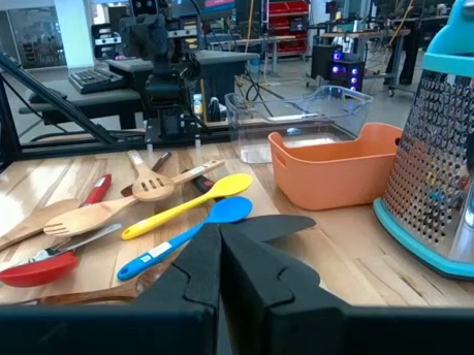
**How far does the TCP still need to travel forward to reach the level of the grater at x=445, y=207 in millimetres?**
195 mm.

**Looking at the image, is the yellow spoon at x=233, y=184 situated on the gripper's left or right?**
Right.

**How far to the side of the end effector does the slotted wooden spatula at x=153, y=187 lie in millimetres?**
61 mm left.

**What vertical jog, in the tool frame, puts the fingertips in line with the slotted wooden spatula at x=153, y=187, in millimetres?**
127 mm down.

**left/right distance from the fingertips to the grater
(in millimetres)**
237 mm right.

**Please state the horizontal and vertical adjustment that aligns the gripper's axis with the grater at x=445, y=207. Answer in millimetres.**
237 mm right; 82 mm down.

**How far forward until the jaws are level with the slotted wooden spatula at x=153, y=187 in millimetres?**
361 mm.

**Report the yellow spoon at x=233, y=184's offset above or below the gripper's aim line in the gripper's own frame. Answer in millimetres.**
120 mm down.

